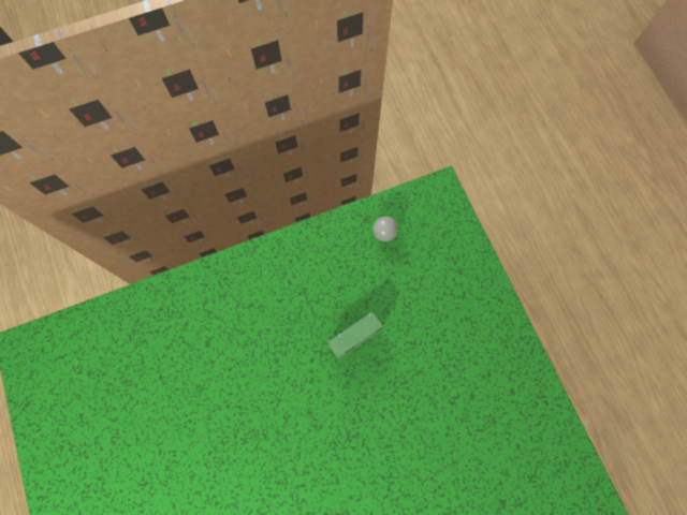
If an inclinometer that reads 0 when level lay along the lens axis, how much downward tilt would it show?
about 73 deg
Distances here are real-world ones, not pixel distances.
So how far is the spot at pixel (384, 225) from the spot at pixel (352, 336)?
about 18 cm
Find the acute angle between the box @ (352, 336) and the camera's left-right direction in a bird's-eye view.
about 34 deg
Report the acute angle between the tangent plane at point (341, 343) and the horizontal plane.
about 1 deg
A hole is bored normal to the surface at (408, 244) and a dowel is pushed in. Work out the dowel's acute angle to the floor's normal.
about 0 deg
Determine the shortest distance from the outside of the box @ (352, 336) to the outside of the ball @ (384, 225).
about 12 cm
